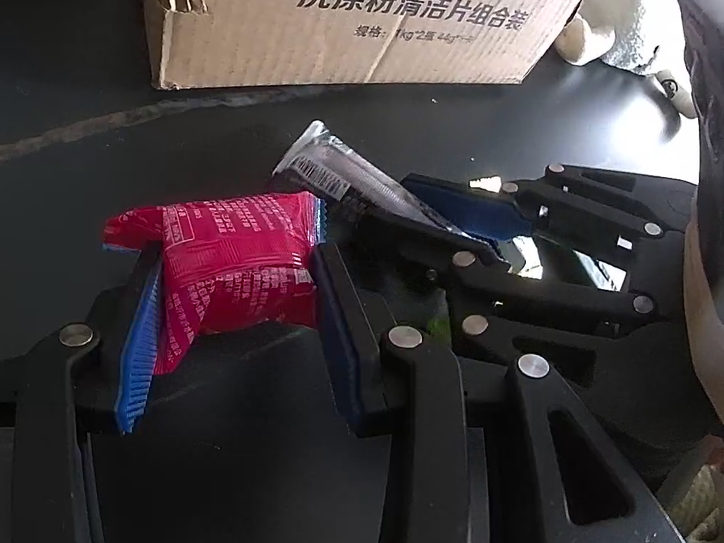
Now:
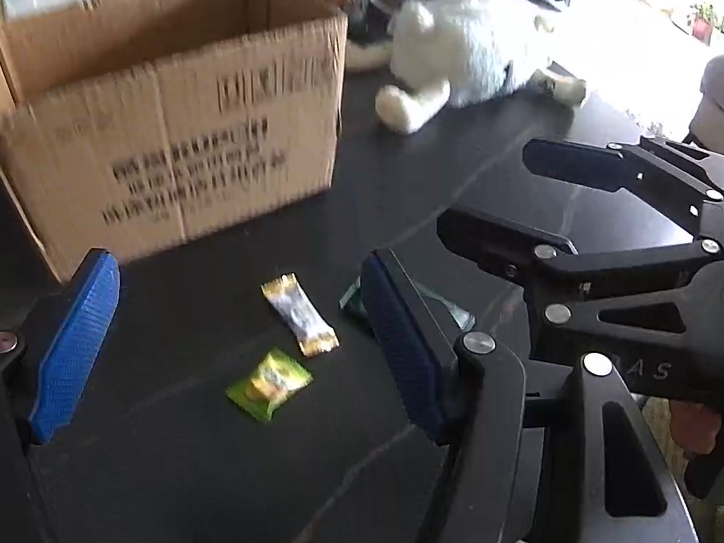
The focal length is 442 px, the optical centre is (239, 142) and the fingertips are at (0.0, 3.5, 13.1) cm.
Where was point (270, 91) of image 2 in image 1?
out of view
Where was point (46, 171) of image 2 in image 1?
out of view
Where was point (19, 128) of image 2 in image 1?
out of view
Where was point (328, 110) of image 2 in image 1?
out of view
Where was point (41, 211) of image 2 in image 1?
out of view
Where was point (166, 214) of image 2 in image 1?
[379, 26]
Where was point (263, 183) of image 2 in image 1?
[487, 41]
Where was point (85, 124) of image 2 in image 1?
out of view
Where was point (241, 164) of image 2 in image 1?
[490, 2]
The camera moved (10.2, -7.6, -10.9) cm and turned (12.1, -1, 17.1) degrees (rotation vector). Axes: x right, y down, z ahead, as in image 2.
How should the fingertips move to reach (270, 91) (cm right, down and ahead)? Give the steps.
Same point in image 1: out of view, so can't triangulate
Depth ≈ 27.1 cm
Right of the camera = (x − centre x) × depth ÷ focal length = (270 − 239) × 27.1 ÷ 442 = 1.9 cm
Down from the camera = (y − centre y) × depth ÷ focal length = (91 − 142) × 27.1 ÷ 442 = -3.1 cm
Offset = (right, down, depth) − fingertips = (1.9, -3.1, 27.1) − (0.0, 3.5, 13.1) = (1.9, -6.6, 14.0) cm
If I closed now, would that point be between the fingertips? no
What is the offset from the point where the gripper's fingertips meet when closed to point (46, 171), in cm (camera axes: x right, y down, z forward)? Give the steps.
Same point in image 1: out of view, so can't triangulate
Depth ≈ 23.5 cm
Right of the camera ≈ -11.0 cm
Down from the camera ≈ 1.6 cm
Offset = (right, down, depth) − fingertips = (-11.0, 1.6, 23.5) − (0.0, 3.5, 13.1) = (-11.0, -1.9, 10.4) cm
If I closed now, would that point be between the fingertips? no
